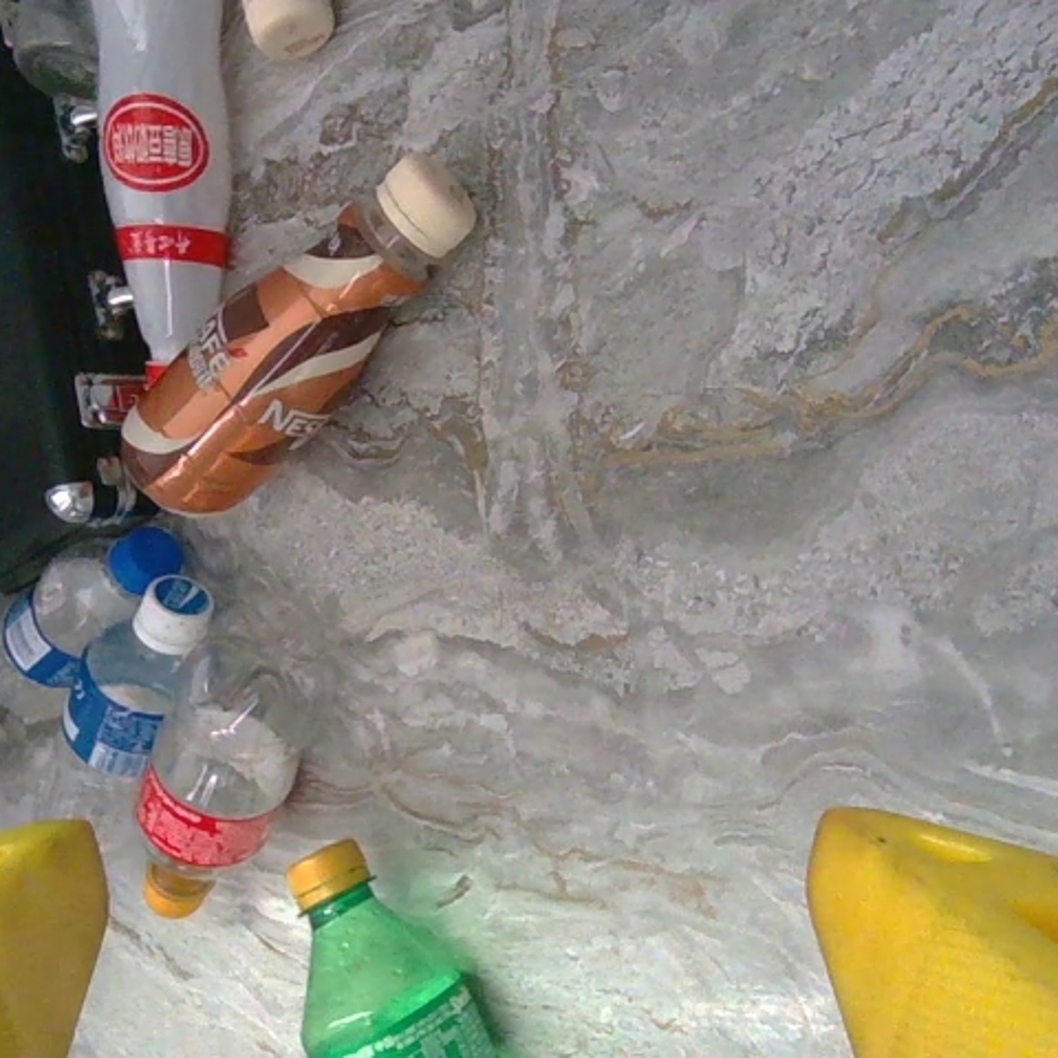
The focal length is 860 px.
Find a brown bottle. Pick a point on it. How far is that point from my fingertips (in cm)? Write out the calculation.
Where the fingertips would meet: at (458, 855), depth: about 9.3 cm
Brown bottle: at (281, 353), depth: about 29.9 cm
Ahead = object depth - fingertip depth = 29.9 - 9.3 = 20.6 cm
Right of the fingertips: about -5.9 cm
Down from the fingertips: about -9.7 cm
Straight-line distance = sqrt(ahead^2 + right^2 + down^2) = sqrt(20.6^2 + (-5.9)^2 + (-9.7)^2) = 23.5 cm
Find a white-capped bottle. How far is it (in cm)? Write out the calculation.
Pixel: (164, 126)
Edge pixels: (104, 190), (229, 184)
Span in the image = sqrt((229 - 104)^2 + (190 - 184)^2) = 125 px
True span: about 5.2 cm
Depth = focal length * true span / span in the image = 860 * 5.2 / 125 = 35.8 cm
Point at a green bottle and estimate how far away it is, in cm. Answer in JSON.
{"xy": [389, 997], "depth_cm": 29.5}
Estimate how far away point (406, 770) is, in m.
0.342
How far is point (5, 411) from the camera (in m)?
0.414
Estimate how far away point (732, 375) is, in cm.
24.2
